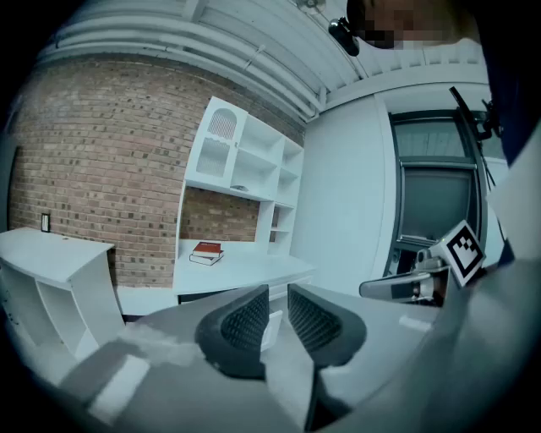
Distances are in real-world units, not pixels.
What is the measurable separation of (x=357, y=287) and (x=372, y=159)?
1206 mm

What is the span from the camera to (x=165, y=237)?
33.09 inches

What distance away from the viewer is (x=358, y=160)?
1.07 metres

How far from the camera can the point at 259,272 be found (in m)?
0.77

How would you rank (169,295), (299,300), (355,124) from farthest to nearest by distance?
(355,124), (169,295), (299,300)

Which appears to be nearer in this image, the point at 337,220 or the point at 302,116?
the point at 337,220

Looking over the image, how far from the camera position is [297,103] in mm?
1176

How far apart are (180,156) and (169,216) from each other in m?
0.49

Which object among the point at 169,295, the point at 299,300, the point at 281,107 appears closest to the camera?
the point at 299,300

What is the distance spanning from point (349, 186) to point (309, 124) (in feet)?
3.85

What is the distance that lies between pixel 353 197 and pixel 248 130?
1.17 m

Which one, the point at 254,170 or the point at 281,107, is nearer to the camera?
the point at 254,170

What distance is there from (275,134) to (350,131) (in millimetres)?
861

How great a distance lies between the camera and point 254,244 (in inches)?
49.68

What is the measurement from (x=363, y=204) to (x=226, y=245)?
130.1cm

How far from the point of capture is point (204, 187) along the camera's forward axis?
2.874ft

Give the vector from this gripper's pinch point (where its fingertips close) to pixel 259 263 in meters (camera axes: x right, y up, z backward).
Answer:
(-0.123, -0.283, -0.814)

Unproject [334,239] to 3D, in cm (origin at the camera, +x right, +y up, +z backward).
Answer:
(59.6, -21.0, -119.6)

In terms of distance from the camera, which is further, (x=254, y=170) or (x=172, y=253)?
(x=254, y=170)

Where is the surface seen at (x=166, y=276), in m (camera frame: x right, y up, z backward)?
(-0.918, -0.492, -0.846)

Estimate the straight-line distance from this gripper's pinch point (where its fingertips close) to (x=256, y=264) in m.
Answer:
0.85

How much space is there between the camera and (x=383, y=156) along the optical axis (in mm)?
893

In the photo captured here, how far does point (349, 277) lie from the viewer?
1028 millimetres

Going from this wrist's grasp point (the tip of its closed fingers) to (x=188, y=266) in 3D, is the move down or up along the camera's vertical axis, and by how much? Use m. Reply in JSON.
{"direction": "down", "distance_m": 0.227}

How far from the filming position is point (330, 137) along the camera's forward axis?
132.3 centimetres

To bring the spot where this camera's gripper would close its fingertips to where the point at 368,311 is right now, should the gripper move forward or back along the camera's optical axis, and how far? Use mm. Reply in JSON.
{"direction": "back", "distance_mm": 59}

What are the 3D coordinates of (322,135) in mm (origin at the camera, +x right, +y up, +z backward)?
(616, 1067, -1415)
